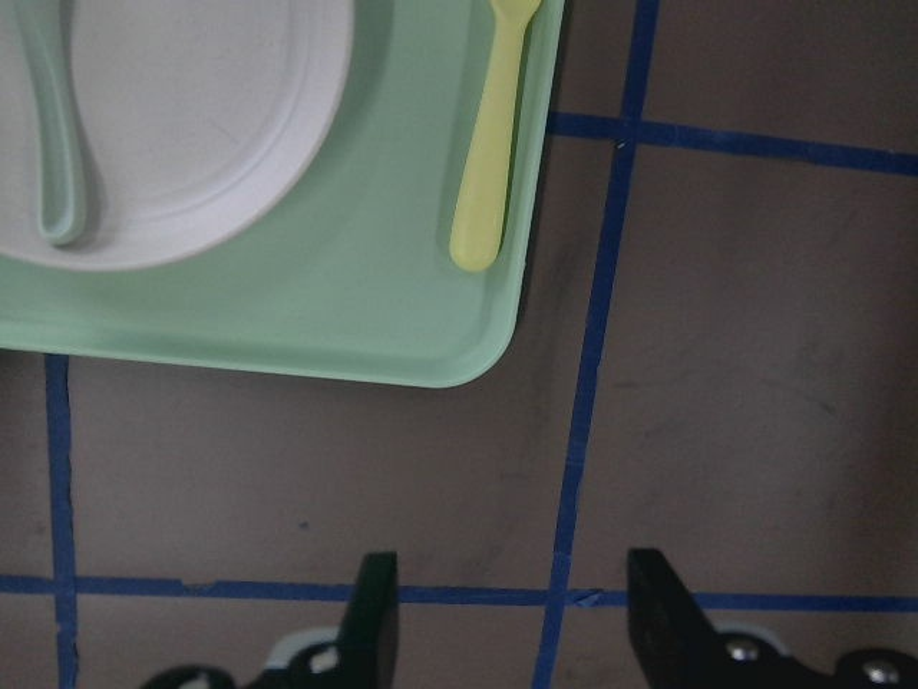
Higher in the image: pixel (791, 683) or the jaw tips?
The jaw tips

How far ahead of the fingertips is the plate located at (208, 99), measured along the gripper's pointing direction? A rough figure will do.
Around 0.12 meters

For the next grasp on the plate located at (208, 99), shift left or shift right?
Left

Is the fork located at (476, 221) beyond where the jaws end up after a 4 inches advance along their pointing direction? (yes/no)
Yes

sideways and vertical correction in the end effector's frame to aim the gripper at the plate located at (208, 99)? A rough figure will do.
0.12 meters left, 0.15 meters up

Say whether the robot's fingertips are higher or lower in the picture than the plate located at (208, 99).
Lower

